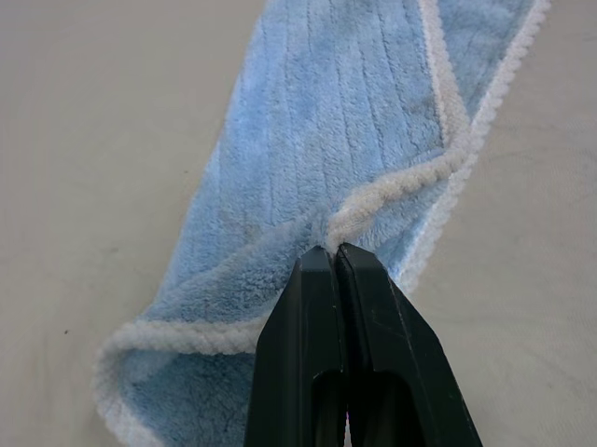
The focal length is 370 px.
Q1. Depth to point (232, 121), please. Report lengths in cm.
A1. 17.2 cm

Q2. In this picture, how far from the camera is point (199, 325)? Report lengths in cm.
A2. 10.5 cm

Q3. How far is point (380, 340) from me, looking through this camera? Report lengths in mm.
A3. 61 mm

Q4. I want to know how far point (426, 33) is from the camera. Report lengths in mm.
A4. 156 mm

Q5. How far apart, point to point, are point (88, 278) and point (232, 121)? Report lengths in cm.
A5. 10.0 cm

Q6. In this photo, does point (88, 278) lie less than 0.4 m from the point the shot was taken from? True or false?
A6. true

